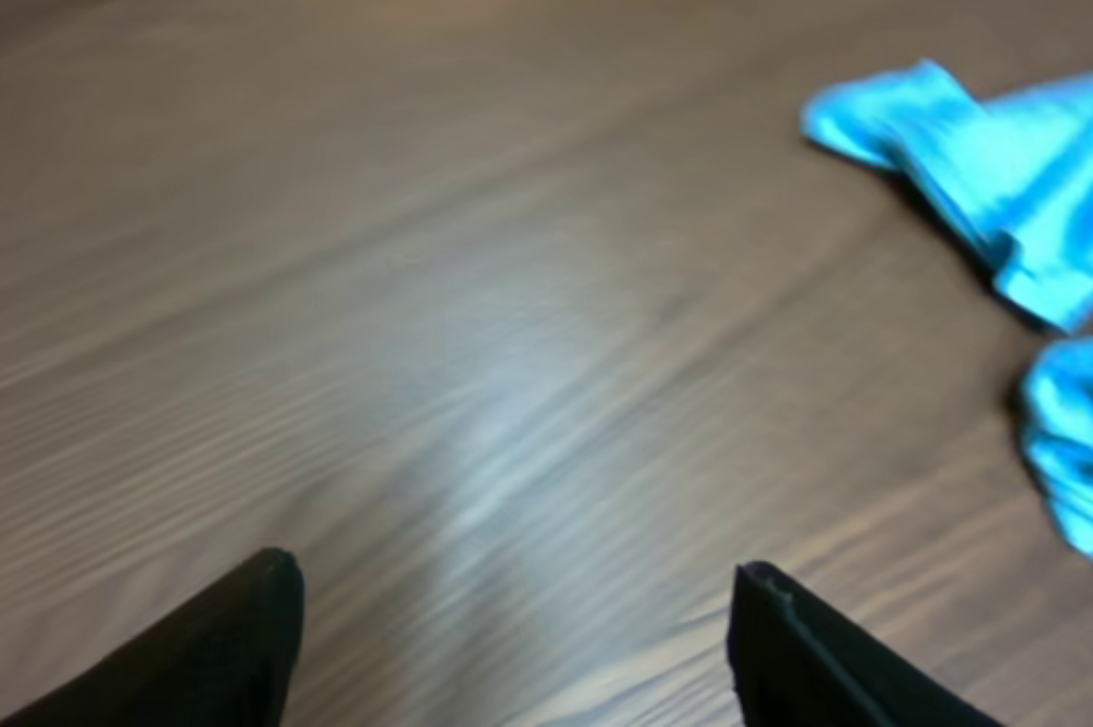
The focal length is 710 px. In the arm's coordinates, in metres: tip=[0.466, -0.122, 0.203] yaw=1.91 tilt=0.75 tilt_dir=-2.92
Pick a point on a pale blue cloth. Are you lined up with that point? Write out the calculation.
Pale blue cloth: pixel (1059, 170)
Spot straight below the gripper: (460, 559)
Offset right in the picture: about 0.297 m
Offset up in the picture: about 0.192 m
Picture right, in the arm's axes = (cos(yaw), sin(yaw)) = (cos(1.91), sin(1.91)) = (-0.333, 0.943)
Picture up, in the arm's axes = (-sin(yaw), cos(yaw)) = (-0.943, -0.333)
Move = offset right * picture right + offset up * picture up = 0.297 * (-0.333, 0.943) + 0.192 * (-0.943, -0.333) = (-0.280, 0.216) m
New position = tip + move = (0.466, -0.122) + (-0.280, 0.216) = (0.186, 0.094) m
Length of the move = sqrt((-0.280)^2 + 0.216^2) = 0.354 m
Lined up (within 0.02 m)? 0.354 >= 0.02, so no
